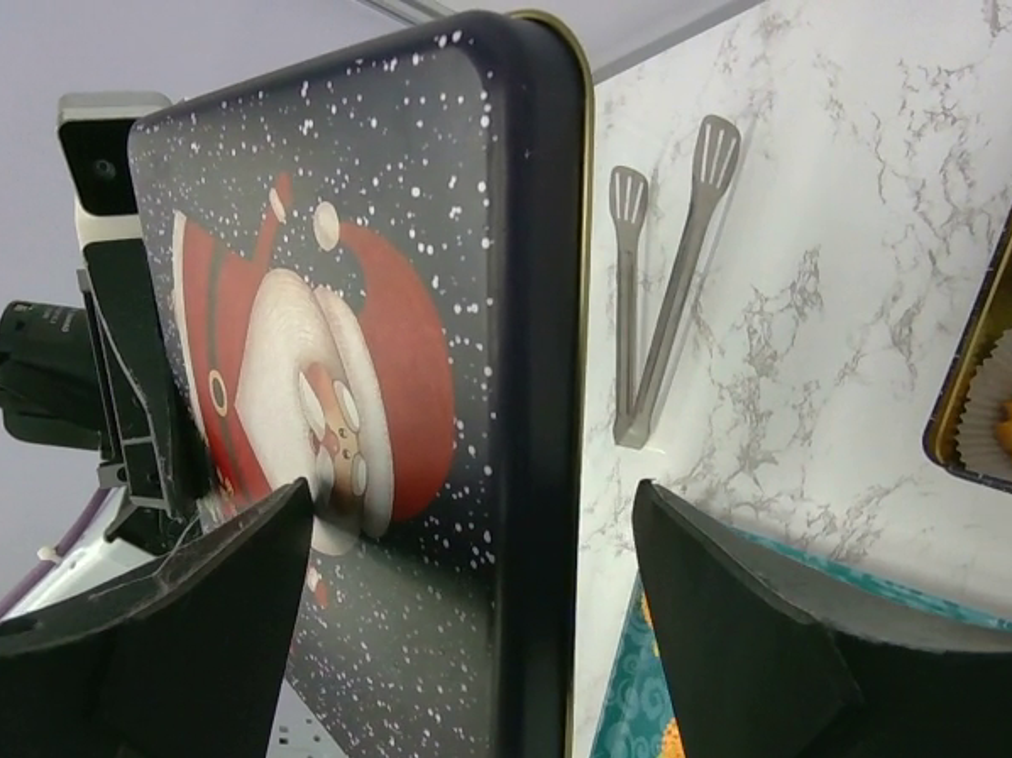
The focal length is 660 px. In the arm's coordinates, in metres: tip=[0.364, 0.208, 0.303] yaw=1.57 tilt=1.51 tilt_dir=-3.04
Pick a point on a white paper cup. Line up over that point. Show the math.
White paper cup: at (997, 417)
Spot straight below the gripper: (470, 499)
Offset right in the image ≈ 0.018 m
Offset up in the image ≈ 0.094 m
Image right, in the arm's axes = (cos(yaw), sin(yaw)) = (cos(1.57), sin(1.57)) = (0.001, 1.000)
Image up, in the arm's axes = (-sin(yaw), cos(yaw)) = (-1.000, 0.001)
Move = offset right × image right + offset up × image up = 0.018 × (0.001, 1.000) + 0.094 × (-1.000, 0.001) = (-0.094, 0.018) m
Target = tip + move = (0.364, 0.208) + (-0.094, 0.018) = (0.270, 0.226) m
Distance to move = √((-0.094)² + 0.018²) = 0.096 m
Lined up before moving (within 0.02 m)? 0.096 ≥ 0.02, so no
